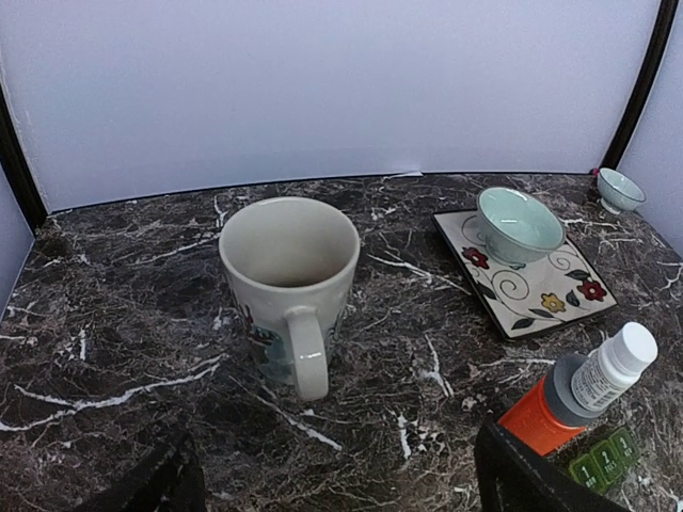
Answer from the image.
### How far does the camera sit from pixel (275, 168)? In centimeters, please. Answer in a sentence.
Pixel (275, 168) appears at a camera distance of 54.8 cm.

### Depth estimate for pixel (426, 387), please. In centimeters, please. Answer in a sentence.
The camera is separated from pixel (426, 387) by 31.1 cm.

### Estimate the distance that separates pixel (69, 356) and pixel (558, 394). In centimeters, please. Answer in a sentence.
In the real scene, pixel (69, 356) and pixel (558, 394) are separated by 42.2 cm, point to point.

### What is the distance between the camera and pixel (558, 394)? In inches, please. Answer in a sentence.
From the viewpoint of this photo, pixel (558, 394) is 7.6 in away.

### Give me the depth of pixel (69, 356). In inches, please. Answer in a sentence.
The range from the camera to pixel (69, 356) is 11.6 in.

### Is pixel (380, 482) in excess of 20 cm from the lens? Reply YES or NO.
YES

